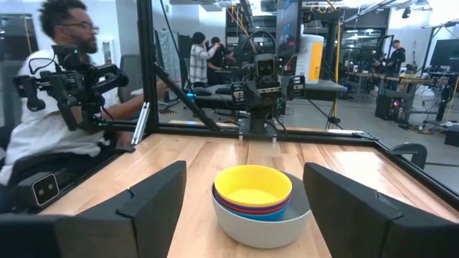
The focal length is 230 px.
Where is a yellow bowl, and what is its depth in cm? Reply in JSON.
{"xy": [252, 185], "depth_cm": 40.4}
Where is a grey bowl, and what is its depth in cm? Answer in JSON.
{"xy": [267, 235], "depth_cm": 31.2}
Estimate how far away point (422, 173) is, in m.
0.537
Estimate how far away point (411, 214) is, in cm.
6.0
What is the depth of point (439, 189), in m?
0.479
